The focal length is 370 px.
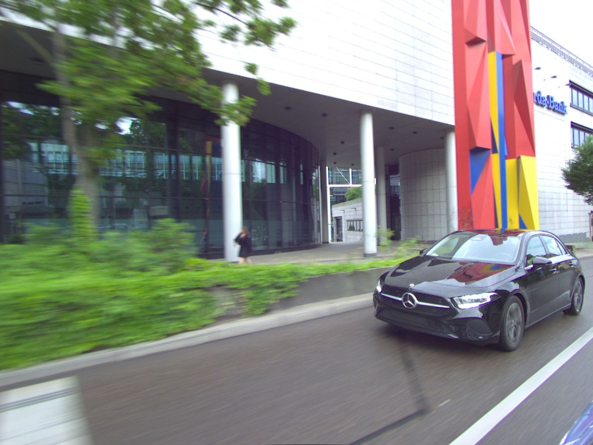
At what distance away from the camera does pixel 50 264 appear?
21.2 ft

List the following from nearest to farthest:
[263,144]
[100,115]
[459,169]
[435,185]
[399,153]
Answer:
[100,115], [459,169], [263,144], [435,185], [399,153]

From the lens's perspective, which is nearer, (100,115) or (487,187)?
(100,115)

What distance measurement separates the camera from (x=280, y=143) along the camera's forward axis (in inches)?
836

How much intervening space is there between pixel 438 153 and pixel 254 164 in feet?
54.3

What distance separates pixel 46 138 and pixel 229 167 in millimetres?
6448

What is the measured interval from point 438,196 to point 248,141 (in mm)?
16980

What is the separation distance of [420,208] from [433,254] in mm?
25334

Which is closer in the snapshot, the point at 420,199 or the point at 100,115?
the point at 100,115

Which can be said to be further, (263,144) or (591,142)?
(591,142)

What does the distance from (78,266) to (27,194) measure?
891 cm

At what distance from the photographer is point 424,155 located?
29.4 m

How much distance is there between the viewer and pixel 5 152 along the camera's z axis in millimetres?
13008

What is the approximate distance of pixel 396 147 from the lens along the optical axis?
2876cm

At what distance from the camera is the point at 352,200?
4717cm

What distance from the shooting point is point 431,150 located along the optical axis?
2901cm

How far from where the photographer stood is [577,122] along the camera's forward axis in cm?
3312

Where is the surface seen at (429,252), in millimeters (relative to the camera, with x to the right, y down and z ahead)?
(2170, 467, 5917)

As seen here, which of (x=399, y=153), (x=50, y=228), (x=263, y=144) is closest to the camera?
(x=50, y=228)

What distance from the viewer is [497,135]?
14.6m

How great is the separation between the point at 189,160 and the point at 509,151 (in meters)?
14.4

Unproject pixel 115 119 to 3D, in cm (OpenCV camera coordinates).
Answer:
(-339, -186, 704)

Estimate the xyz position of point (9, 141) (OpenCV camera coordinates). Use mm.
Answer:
(-9875, -2680, 13036)
